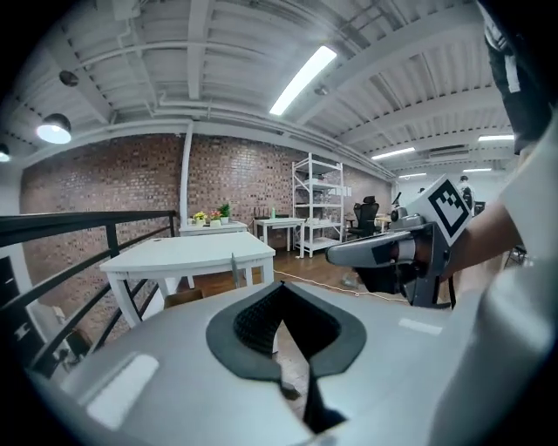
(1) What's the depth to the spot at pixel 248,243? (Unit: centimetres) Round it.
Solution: 74 centimetres, roughly.
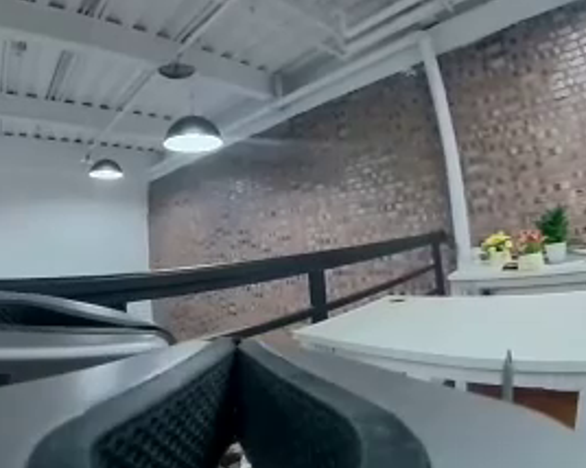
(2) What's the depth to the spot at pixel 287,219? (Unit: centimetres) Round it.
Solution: 361 centimetres, roughly.
